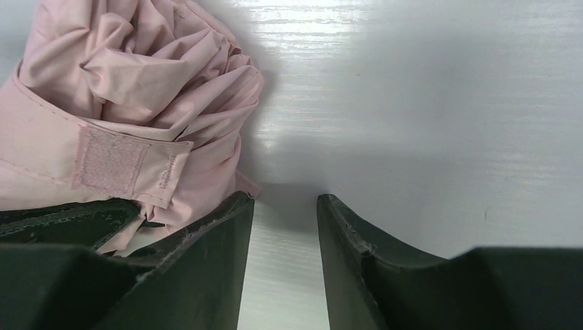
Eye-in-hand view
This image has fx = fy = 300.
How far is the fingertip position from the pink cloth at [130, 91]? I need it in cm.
About 8.4 cm
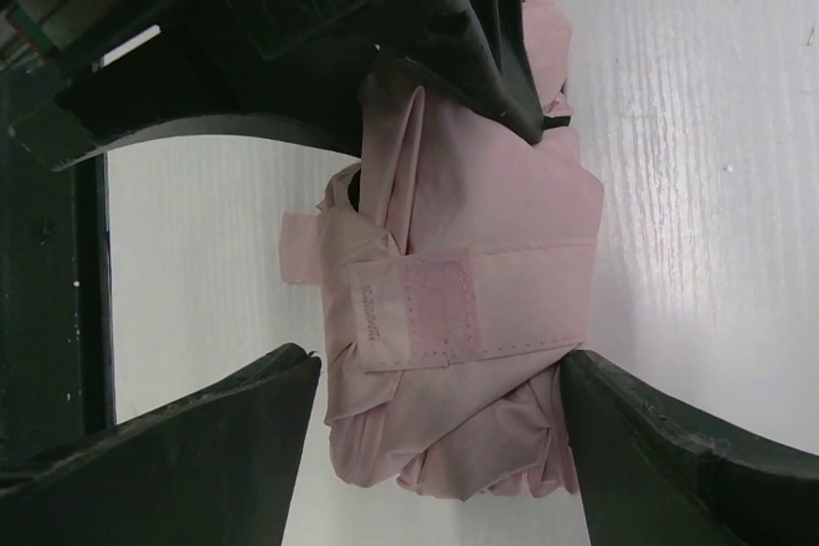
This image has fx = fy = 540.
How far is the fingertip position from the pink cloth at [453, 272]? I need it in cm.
About 2.6 cm
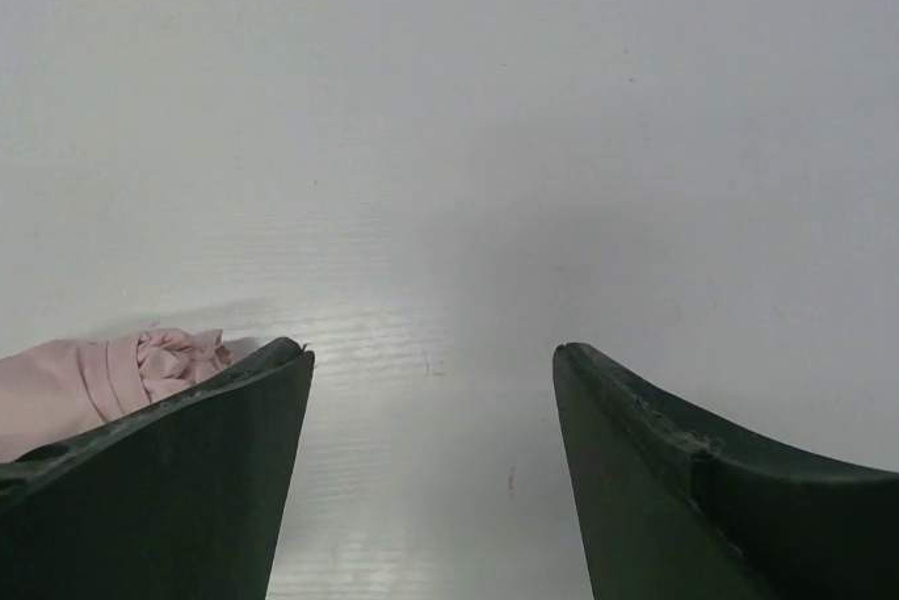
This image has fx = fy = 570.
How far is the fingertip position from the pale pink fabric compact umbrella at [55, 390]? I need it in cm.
About 18.1 cm
